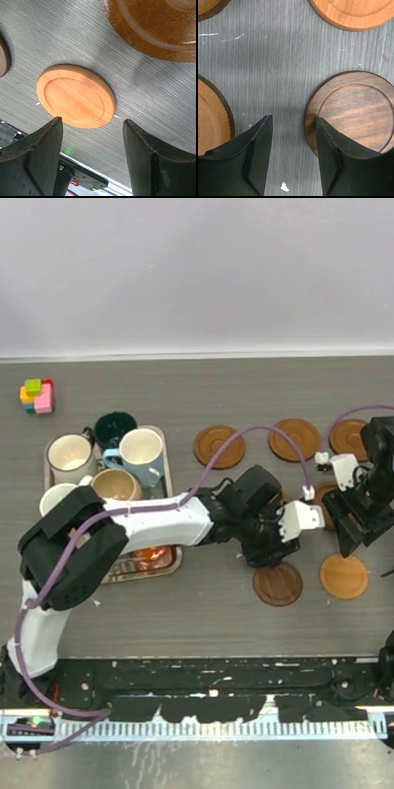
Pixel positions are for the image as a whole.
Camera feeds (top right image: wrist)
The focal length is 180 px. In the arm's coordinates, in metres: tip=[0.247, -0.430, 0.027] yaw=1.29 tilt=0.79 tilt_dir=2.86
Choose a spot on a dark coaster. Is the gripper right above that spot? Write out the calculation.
Dark coaster: pixel (358, 110)
Spot straight below the gripper: (293, 118)
Gap right in the image ≈ 0.056 m
Gap up in the image ≈ 0.007 m
Image right, in the arm's axes = (cos(yaw), sin(yaw)) = (cos(1.29), sin(1.29)) = (0.277, 0.961)
Image up, in the arm's axes = (-sin(yaw), cos(yaw)) = (-0.961, 0.277)
Move = gap right × image right + gap up × image up = 0.056 × (0.277, 0.961) + 0.007 × (-0.961, 0.277) = (0.009, 0.056) m
Goal = tip + move = (0.247, -0.430) + (0.009, 0.056) = (0.256, -0.374) m
Distance to move = √(0.009² + 0.056²) = 0.057 m
Lined up (within 0.02 m)? 0.057 ≥ 0.02, so no
